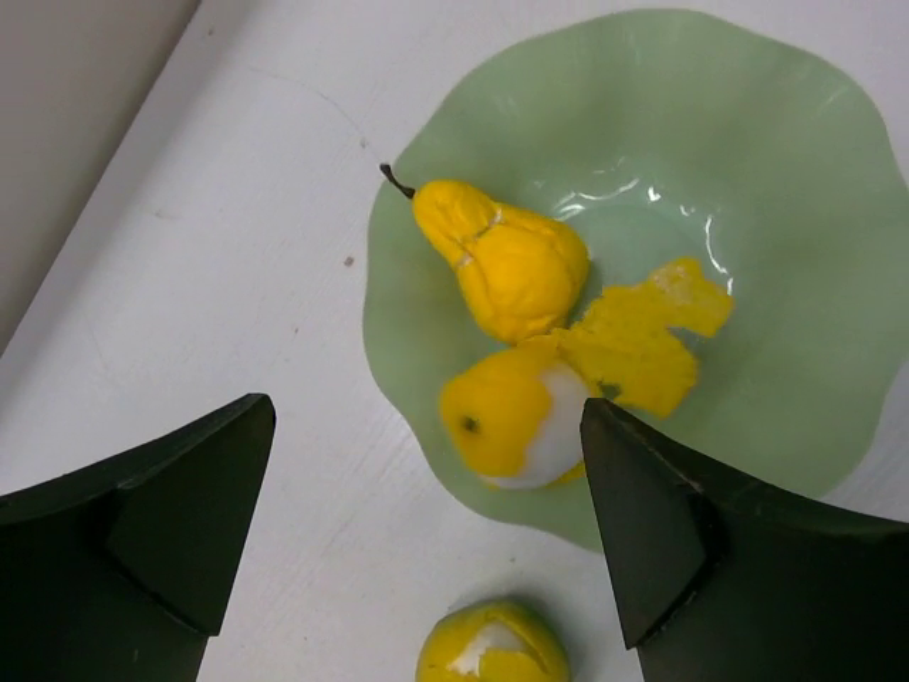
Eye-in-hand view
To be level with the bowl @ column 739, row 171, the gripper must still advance fourteen centimetres.
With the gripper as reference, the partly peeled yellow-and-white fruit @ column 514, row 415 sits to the right.
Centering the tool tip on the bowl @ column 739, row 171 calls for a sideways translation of fourteen centimetres to the right.
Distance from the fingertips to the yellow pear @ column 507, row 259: eleven centimetres.
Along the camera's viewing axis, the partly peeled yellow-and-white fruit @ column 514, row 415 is twenty centimetres out.
